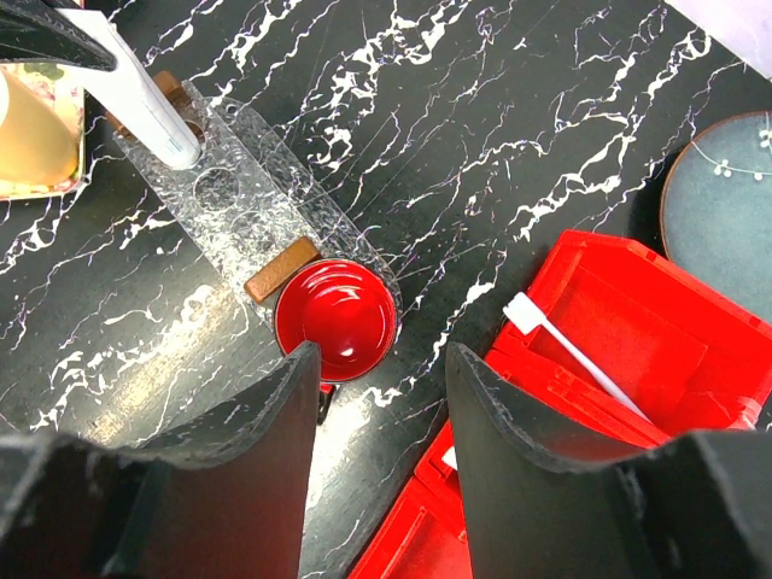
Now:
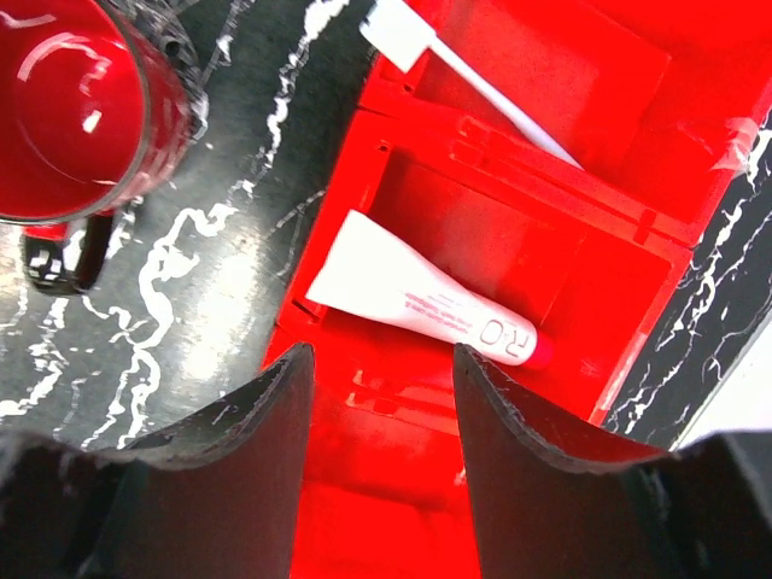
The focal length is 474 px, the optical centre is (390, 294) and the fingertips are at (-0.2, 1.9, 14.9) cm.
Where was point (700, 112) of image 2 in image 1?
[722, 388]
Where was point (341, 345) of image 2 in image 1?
[456, 499]
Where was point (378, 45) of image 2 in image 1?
[511, 319]
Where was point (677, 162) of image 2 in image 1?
[707, 419]
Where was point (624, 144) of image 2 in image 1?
[674, 399]
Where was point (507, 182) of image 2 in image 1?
[580, 409]
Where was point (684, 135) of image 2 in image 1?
[712, 402]
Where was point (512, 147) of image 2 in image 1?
[587, 390]
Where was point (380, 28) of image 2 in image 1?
[514, 311]
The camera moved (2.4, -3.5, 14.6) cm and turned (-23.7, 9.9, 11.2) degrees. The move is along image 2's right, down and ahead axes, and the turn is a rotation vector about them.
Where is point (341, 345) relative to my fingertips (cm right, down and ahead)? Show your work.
Match in image 1: (456, 499)
Lens distortion: small
Corrected for the turn = (456, 499) rotated by (23.7, -9.9, -11.2) degrees = (388, 284)
Parallax in y = 284 − 345 = -61 px
Pixels from centre = 284 − 294 = -10 px
Depth = (focal length × move down − pixels from centre × move ahead) ÷ parallax = (474 × (-3.5) − (-10) × 14.6) ÷ (-61) = (-1659 − (-146)) ÷ (-61) = -1513 ÷ (-61) = 24.8 cm
Right of the camera = (x − centre x) × depth ÷ focal length = (341 − 390) × 24.8 ÷ 474 = -2.6 cm
Down from the camera = (y − centre y) × depth ÷ focal length = (345 − 294) × 24.8 ÷ 474 = 2.7 cm
Offset = (right, down, depth) − fingertips = (-2.6, 2.7, 24.8) − (-0.2, 1.9, 14.9) = (-2.4, 0.8, 9.9) cm
Between the fingers? no
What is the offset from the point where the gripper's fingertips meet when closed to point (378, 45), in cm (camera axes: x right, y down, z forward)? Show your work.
Match in image 1: (511, 319)
Lens distortion: small
Corrected for the turn = (511, 319) rotated by (23.7, -9.9, -11.2) degrees = (414, 100)
Parallax in y = 100 − 45 = 55 px
Pixels from centre = 100 − 294 = -194 px
Depth = (focal length × move down − pixels from centre × move ahead) ÷ parallax = (474 × (-3.5) − (-194) × 14.6) ÷ 55 = (-1659 − (-2832.4)) ÷ 55 = 1173.4 ÷ 55 = 21.3 cm
Right of the camera = (x − centre x) × depth ÷ focal length = (378 − 390) × 21.3 ÷ 474 = -0.5 cm
Down from the camera = (y − centre y) × depth ÷ focal length = (45 − 294) × 21.3 ÷ 474 = -11.2 cm
Offset = (right, down, depth) − fingertips = (-0.5, -11.2, 21.3) − (-0.2, 1.9, 14.9) = (-0.3, -13.1, 6.4) cm
Between the fingers? no
